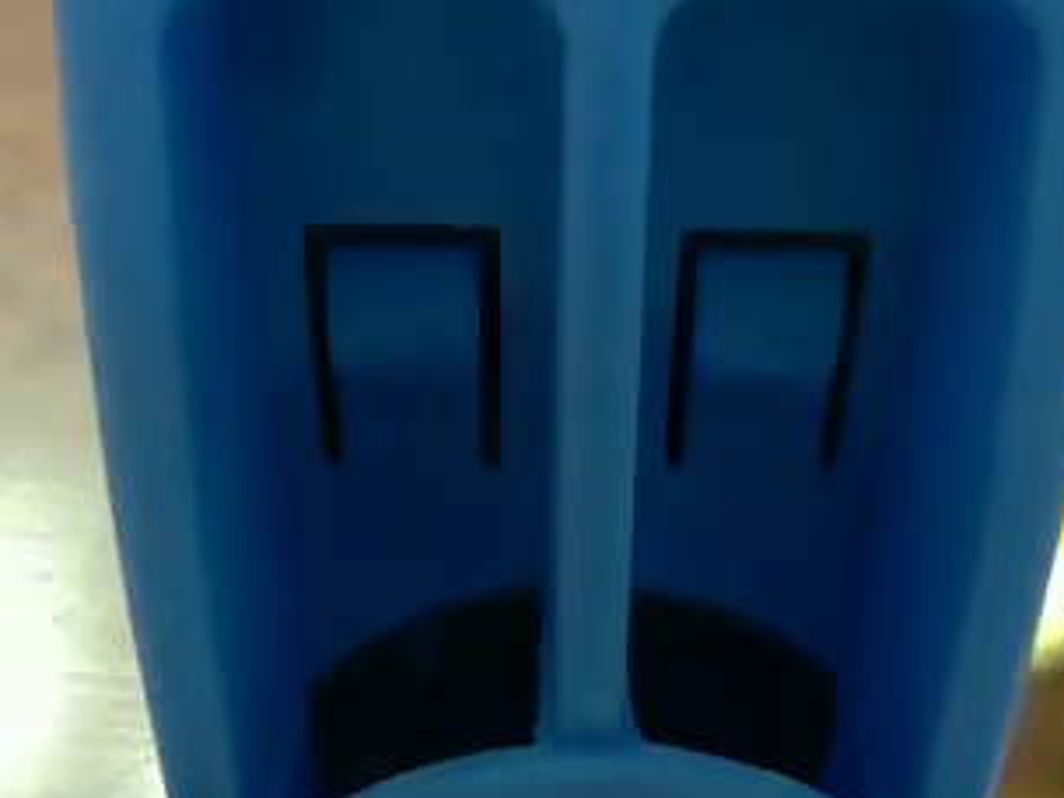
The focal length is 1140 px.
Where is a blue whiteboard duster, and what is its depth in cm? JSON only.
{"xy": [600, 183], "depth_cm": 5.6}
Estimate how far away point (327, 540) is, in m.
0.071
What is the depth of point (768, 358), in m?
0.067
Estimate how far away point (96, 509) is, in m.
0.244
